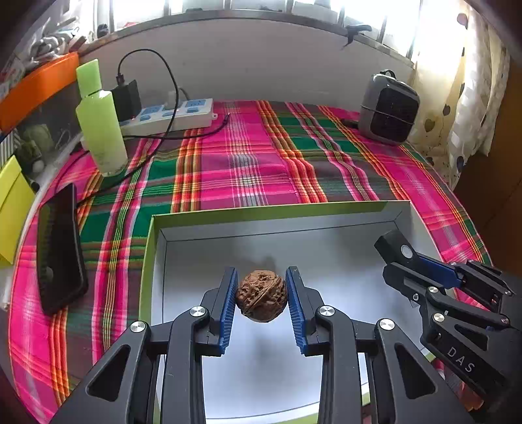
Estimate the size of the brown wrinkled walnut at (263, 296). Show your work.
Real size ≈ 2.8 cm
Edges: (241, 281), (283, 310)
Apparent size = √((283 − 241)² + (310 − 281)²) = 51 px
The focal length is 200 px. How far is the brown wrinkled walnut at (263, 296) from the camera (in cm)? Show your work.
Distance = focal length × real size / apparent size = 200 × 2.8 / 51 = 11.0 cm
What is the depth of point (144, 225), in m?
0.165
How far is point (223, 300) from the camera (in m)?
0.088
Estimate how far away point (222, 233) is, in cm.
15.9
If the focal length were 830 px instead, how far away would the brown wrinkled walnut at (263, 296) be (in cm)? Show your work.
Distance = focal length × real size / apparent size = 830 × 2.8 / 51 = 45.6 cm
